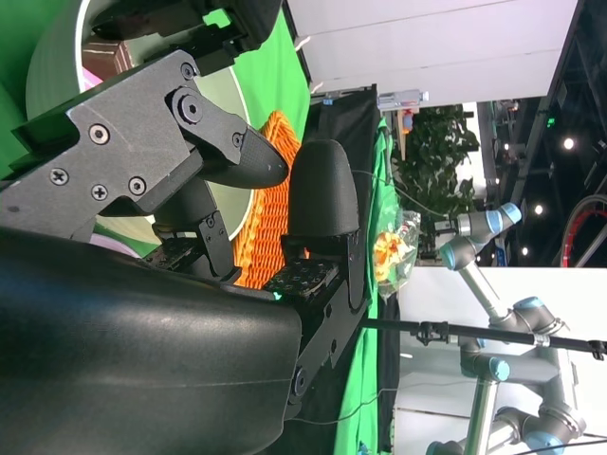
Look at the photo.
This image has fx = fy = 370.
Question: Does the spot at (x=469, y=409) fall at a range of less than 3 m from the camera?
Answer: Yes

Question: Estimate the distance from the camera to the point at (x=261, y=219). (in meters)
Answer: 0.57 m

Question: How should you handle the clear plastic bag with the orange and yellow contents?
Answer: Grip it gently, without crushing the contents.

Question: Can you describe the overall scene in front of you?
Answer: My black and grey gripper fingers fill much of the view, close to a pale round container and an orange woven item on a green surface. The image is turned on its side, and behind them are a clear bag with orange and yellow contents, leafy plants and a grey robot arm with blue caps. White walls and a dark ceiling with small bright lights are also visible.

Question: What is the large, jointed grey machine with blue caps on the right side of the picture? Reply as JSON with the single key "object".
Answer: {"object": "robot arm"}

Question: How much more distant than the spot at (x=556, y=293) is the spot at (x=531, y=57) in meters?
Answer: 0.56 m

